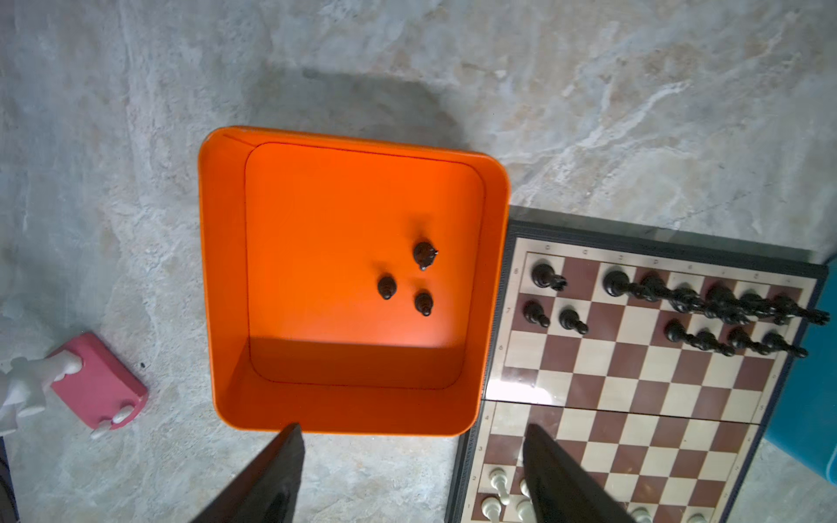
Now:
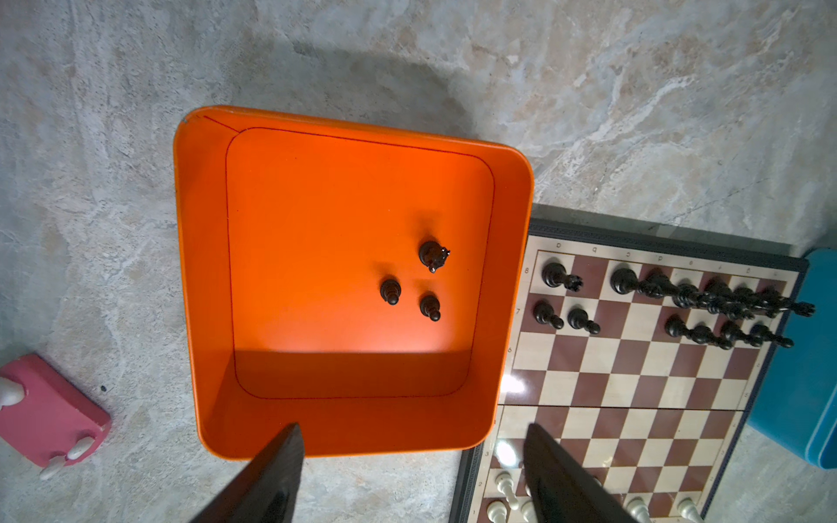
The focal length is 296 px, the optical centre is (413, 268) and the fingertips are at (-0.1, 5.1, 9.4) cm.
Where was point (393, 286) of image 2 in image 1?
[388, 283]
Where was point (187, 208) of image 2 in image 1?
[208, 212]
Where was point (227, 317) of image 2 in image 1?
[243, 307]
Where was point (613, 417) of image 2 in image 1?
[610, 421]
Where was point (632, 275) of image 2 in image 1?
[623, 278]
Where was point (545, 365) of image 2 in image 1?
[537, 364]
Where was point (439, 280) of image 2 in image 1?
[432, 279]
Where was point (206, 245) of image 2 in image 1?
[224, 242]
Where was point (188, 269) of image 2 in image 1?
[209, 265]
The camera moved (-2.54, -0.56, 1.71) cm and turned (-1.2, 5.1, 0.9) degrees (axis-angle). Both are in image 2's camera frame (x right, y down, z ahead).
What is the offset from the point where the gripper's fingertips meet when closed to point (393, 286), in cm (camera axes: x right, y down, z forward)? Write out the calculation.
Match in image 1: (388, 283)
Lens distortion: small
Corrected for the turn = (388, 283) rotated by (1.2, -5.1, -0.9) degrees = (361, 278)
Shift in x = 361 - 393 = -32 px
Pixels from centre = 361 - 413 = -52 px
Depth = (focal length × move right - pixels from centre × move ahead) / shift = (296 × (-2.54) - (-52) × 1.71) / (-32) = (-751.84 - (-88.92)) / (-32) = -662.92 / (-32) = 20.7 cm
Right of the camera = (x - centre x) × depth / focal length = (393 - 413) × 20.7 / 296 = -1.4 cm
Down from the camera = (y - centre y) × depth / focal length = (286 - 268) × 20.7 / 296 = 1.3 cm
Offset = (right, down, depth) - fingertips = (-1.4, 1.3, 20.7) - (-0.1, 5.1, 9.4) = (-1.3, -3.8, 11.3) cm
Between the fingers? no
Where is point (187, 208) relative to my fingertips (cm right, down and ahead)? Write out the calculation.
Match in image 1: (208, 212)
Lens distortion: small
Corrected for the turn = (208, 212) rotated by (1.2, -5.1, -0.9) degrees = (164, 205)
Shift in x = 164 - 187 = -23 px
Pixels from centre = 164 - 413 = -249 px
Depth = (focal length × move right - pixels from centre × move ahead) / shift = (296 × (-2.54) - (-249) × 1.71) / (-23) = (-751.84 - (-425.79)) / (-23) = -326.05 / (-23) = 14.2 cm
Right of the camera ≈ -10.9 cm
Down from the camera ≈ -2.7 cm
Offset = (right, down, depth) - fingertips = (-10.9, -2.7, 14.2) - (-0.1, 5.1, 9.4) = (-10.8, -7.8, 4.8) cm
Between the fingers? no
